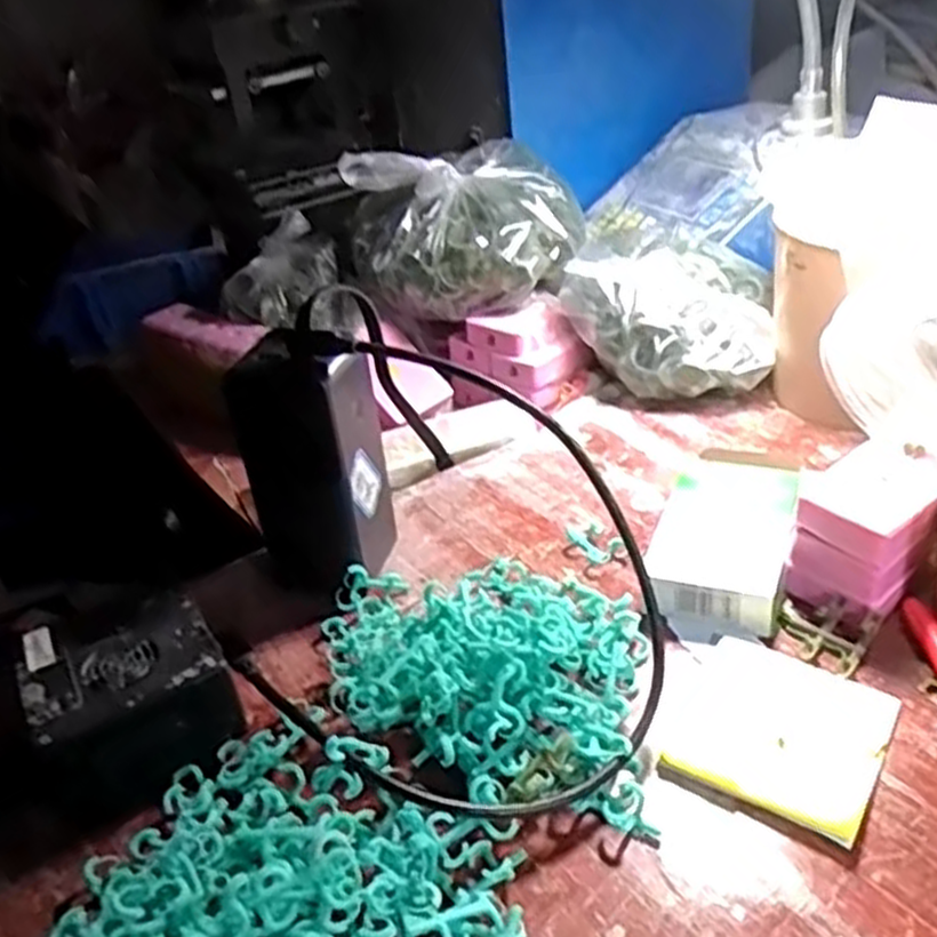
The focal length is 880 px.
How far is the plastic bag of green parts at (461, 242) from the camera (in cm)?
61.6
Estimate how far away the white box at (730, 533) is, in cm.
44.0
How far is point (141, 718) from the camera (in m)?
0.349
